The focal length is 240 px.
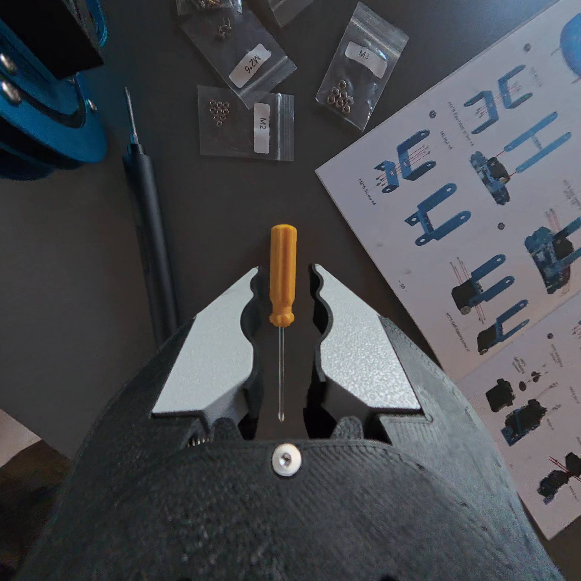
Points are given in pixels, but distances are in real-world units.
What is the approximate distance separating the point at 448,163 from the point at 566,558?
16.18 inches

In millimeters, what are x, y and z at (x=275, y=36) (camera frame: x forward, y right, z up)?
(156, -10, 163)

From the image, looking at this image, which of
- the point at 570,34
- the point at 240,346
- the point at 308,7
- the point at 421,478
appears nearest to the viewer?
the point at 421,478

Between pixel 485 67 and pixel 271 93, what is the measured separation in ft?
0.513

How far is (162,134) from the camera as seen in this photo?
0.156 meters

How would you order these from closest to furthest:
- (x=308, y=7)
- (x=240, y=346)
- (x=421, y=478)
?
(x=421, y=478)
(x=240, y=346)
(x=308, y=7)

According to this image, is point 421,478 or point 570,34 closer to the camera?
point 421,478

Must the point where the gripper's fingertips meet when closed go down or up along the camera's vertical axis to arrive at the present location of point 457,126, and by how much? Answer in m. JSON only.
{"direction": "up", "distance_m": 0.106}

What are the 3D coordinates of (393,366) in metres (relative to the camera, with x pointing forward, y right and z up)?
(0.075, 0.032, -0.023)

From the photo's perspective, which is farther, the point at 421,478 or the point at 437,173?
the point at 437,173

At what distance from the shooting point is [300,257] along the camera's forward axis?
0.177 meters

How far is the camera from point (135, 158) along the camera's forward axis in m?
0.144

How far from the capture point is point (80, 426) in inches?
6.85

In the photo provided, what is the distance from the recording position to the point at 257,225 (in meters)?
0.171

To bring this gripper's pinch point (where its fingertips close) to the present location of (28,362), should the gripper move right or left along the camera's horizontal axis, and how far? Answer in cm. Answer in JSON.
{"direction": "left", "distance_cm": 17.5}

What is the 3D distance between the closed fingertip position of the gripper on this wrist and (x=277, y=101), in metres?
0.112

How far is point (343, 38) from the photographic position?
0.528 feet

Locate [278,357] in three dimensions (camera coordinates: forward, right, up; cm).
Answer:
(18.6, -0.9, -5.1)

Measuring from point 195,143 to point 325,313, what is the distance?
0.469 feet

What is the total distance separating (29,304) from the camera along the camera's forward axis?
0.524ft

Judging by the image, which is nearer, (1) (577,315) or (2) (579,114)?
(2) (579,114)

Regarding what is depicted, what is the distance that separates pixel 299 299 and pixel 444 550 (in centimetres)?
14.8

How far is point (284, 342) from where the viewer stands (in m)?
0.185

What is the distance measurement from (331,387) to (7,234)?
0.708ft

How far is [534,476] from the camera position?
0.755 ft

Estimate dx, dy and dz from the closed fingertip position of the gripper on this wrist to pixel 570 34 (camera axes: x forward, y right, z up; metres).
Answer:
(0.025, 0.206, 0.174)

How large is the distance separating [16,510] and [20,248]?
185.4cm
